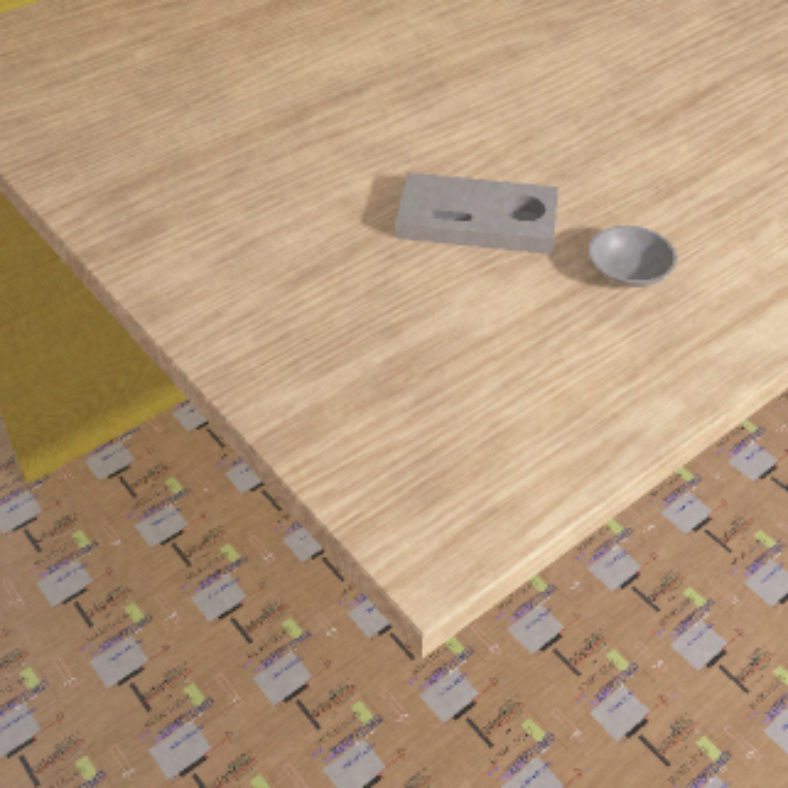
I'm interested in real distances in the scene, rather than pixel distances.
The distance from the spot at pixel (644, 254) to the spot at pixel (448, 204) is 18 centimeters.
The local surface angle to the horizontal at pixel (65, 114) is 0 degrees.
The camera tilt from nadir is 42 degrees.
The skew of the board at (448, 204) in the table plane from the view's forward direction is 82 degrees.
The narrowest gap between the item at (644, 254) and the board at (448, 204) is 3 centimeters.
